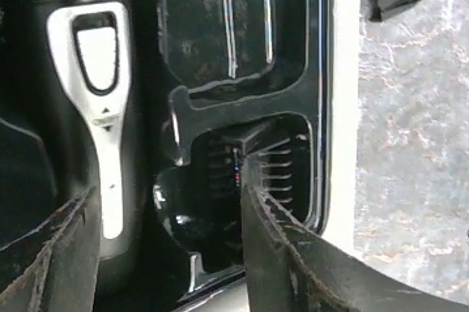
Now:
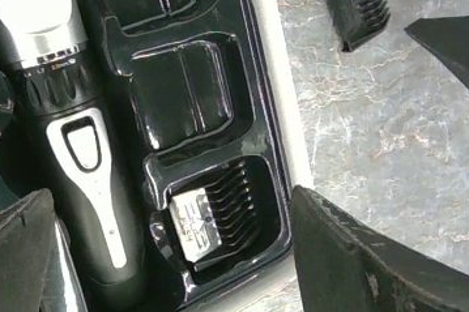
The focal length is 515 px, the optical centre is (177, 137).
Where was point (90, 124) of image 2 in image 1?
[112, 25]
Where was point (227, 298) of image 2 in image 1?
[239, 292]
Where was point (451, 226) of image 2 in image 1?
[431, 238]
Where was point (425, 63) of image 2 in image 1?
[440, 55]
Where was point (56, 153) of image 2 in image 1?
[57, 58]
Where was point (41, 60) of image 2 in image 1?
out of view
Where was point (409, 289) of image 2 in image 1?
on the gripper
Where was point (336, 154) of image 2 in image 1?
hidden
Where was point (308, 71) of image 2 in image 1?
hidden
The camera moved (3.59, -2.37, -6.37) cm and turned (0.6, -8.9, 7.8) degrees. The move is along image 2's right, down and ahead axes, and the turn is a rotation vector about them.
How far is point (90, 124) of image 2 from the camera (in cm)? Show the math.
Match in image 1: (112, 25)
Lens distortion: small
With the camera's turn undone = (112, 25) rotated by (-0.6, 8.9, -7.8) degrees = (178, 36)
Disparity in x = 178 - 90 = 88 px
Pixels from centre = 178 - 177 = 1 px
Depth = (focal length · move right - pixels from centre · move ahead) / disparity = (515 · 3.59 - 1 · (-6.37)) / 88 = (1848.85 - (-6.37)) / 88 = 1855.22 / 88 = 21.1 cm
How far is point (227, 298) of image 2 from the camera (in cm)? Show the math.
Match in image 1: (239, 292)
Lens distortion: small
With the camera's turn undone = (239, 292) rotated by (-0.6, 8.9, -7.8) degrees = (344, 288)
Disparity in x = 344 - 227 = 117 px
Pixels from centre = 344 - 177 = 167 px
Depth = (focal length · move right - pixels from centre · move ahead) / disparity = (515 · 3.59 - 167 · (-6.37)) / 117 = (1848.85 - (-1063.79)) / 117 = 2912.64 / 117 = 24.9 cm
